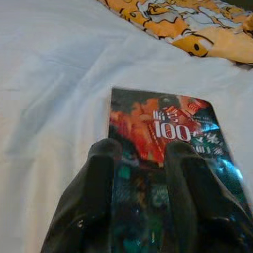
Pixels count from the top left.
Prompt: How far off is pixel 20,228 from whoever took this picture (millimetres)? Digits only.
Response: 157

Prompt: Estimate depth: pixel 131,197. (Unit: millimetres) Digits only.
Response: 190

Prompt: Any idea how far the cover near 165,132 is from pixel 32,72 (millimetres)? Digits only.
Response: 201

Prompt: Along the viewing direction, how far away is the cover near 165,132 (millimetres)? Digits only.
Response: 261

